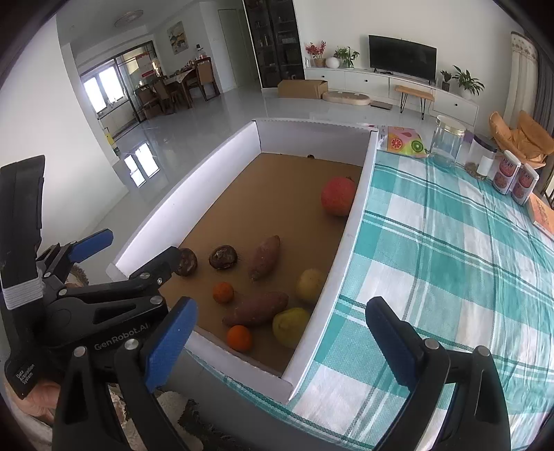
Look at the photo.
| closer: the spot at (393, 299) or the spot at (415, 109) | spot at (393, 299) |
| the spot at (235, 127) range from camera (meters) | 2.09 |
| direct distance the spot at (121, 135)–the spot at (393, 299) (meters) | 5.34 |
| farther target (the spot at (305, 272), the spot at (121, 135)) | spot at (121, 135) |
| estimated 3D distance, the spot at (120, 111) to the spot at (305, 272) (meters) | 5.45 |
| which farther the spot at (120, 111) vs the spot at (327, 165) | spot at (120, 111) |
